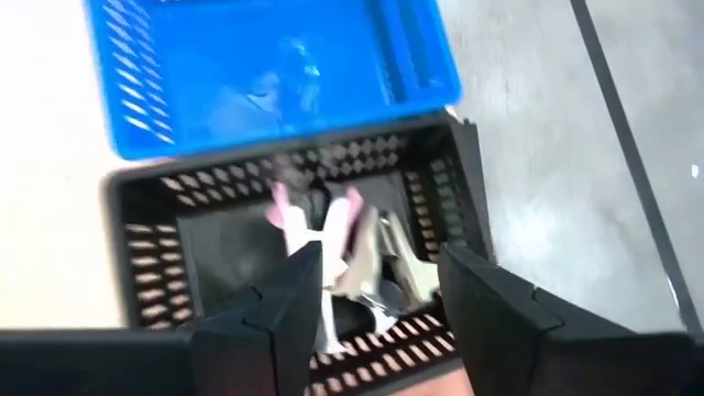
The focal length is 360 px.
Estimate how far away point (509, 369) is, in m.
0.068
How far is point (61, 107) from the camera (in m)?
0.182
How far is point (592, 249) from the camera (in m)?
1.196
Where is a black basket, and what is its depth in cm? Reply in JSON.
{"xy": [189, 202], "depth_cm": 17.1}
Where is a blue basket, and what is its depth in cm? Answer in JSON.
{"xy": [231, 73], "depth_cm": 20.1}
